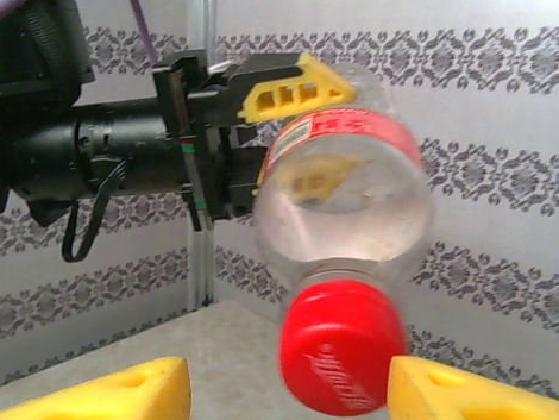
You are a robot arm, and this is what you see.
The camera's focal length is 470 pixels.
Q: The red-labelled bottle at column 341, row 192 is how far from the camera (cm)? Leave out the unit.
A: 15.3
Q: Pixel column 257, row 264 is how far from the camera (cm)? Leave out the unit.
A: 88.3
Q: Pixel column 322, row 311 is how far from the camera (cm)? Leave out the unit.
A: 10.8
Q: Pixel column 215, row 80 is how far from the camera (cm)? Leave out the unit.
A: 26.0
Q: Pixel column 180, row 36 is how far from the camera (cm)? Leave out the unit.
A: 83.1
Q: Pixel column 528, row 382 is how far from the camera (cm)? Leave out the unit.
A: 57.0
